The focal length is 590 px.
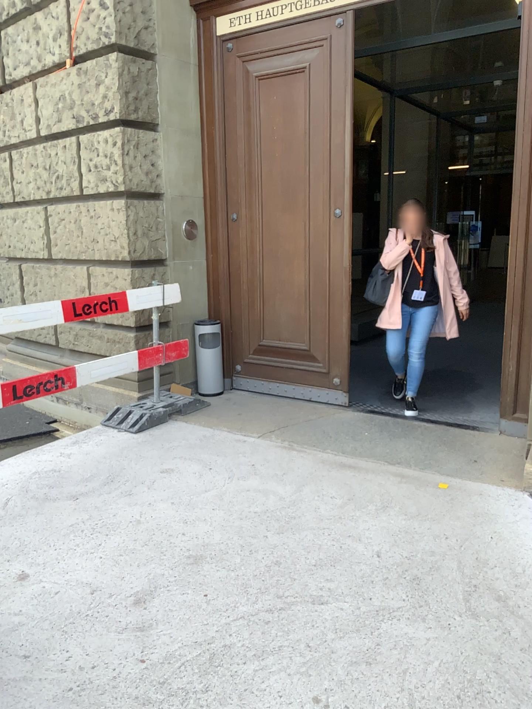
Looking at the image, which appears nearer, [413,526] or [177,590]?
[177,590]

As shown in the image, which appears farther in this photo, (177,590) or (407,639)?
(177,590)

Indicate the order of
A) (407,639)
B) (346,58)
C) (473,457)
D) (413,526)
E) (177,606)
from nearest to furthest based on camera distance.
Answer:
(407,639) < (177,606) < (413,526) < (473,457) < (346,58)

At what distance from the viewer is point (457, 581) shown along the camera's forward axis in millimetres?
2402

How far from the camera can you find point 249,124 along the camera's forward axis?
182 inches

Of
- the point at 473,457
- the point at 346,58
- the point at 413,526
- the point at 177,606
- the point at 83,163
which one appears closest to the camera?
the point at 177,606

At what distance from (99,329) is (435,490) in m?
2.89

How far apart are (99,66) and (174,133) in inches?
28.5

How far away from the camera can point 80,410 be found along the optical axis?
14.8ft

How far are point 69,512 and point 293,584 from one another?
4.24ft

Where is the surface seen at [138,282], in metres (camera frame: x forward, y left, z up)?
(4.62, 1.01, 0.55)

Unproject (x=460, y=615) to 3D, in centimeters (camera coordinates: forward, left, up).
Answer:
(221, -72, -99)

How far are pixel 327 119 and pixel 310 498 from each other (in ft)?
8.92

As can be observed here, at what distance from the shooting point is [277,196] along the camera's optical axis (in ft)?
15.1

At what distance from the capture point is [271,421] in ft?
14.1

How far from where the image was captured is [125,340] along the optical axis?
4723 mm

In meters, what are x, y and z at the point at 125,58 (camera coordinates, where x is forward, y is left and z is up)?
(4.34, 1.05, 2.17)

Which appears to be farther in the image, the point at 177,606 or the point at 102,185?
the point at 102,185

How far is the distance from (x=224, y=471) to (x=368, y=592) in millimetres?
1339

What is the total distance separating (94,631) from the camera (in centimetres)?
219

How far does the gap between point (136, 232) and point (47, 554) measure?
8.63ft

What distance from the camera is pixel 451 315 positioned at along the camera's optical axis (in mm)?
4449

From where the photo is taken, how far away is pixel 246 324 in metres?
4.99
